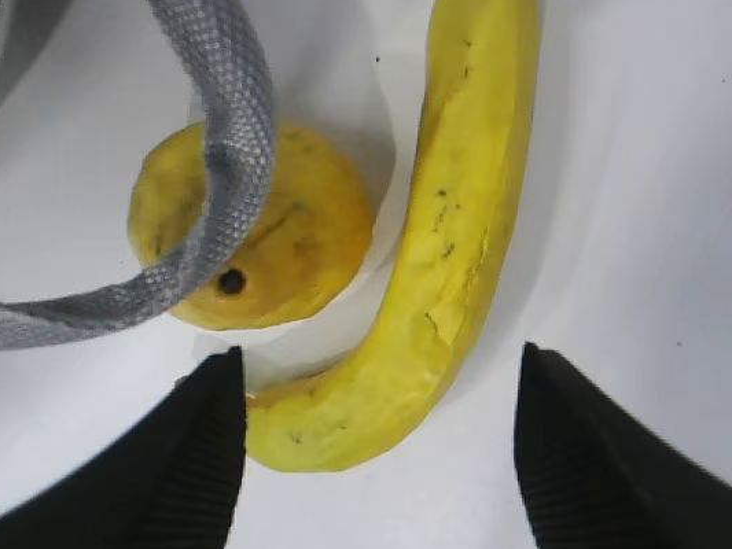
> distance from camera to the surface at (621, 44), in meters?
approximately 0.218 m
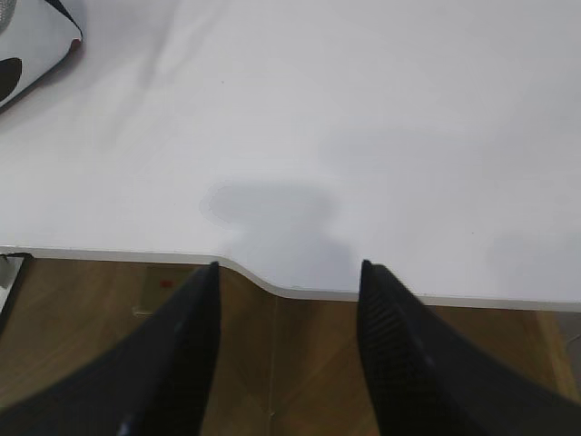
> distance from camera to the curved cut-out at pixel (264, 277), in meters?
approximately 0.333 m
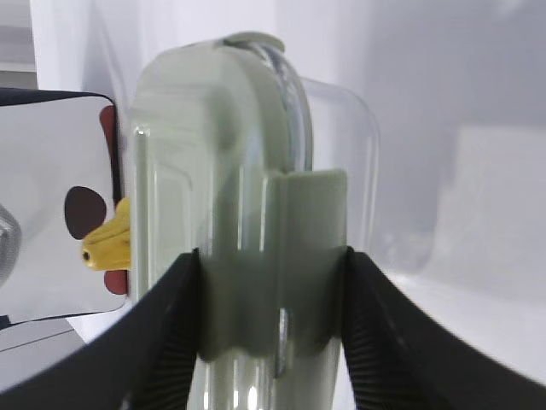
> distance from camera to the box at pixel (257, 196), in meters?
approximately 0.099 m
